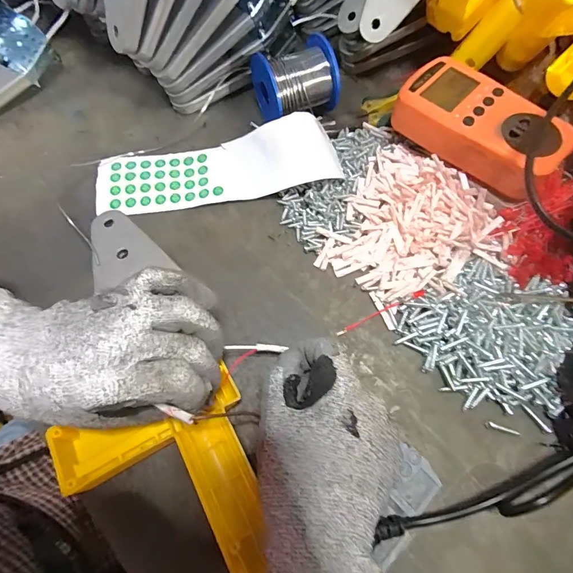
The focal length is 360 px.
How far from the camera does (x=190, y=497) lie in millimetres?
238

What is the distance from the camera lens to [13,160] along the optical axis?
0.34 metres

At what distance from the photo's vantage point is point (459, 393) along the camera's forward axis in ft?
0.85

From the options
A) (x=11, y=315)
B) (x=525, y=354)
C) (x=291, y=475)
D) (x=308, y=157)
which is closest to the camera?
(x=291, y=475)

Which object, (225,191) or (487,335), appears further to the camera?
(225,191)

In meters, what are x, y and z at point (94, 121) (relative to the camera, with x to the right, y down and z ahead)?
(-0.188, -0.162, 0.355)

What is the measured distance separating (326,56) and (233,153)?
11.7cm

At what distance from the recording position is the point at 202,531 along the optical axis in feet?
0.76

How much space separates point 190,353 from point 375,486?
0.12 m

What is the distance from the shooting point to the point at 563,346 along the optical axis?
256 mm

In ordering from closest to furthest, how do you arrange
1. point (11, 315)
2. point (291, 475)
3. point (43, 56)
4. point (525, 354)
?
point (291, 475) < point (11, 315) < point (525, 354) < point (43, 56)

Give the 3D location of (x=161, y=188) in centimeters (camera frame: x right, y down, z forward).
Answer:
(-11.2, -8.8, 32.4)

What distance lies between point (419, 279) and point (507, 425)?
11.9 cm

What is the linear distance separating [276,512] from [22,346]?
16.0 centimetres

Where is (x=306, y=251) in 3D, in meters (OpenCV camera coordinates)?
(0.017, -0.029, 0.302)

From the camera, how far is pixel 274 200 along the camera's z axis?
31.9cm

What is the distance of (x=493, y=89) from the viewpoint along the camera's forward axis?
0.28m

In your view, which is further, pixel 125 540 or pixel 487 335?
pixel 487 335

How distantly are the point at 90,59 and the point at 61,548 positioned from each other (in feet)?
1.56

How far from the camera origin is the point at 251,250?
0.999 feet

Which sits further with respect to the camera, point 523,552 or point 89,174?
point 89,174

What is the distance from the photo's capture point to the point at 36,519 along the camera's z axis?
0.32m
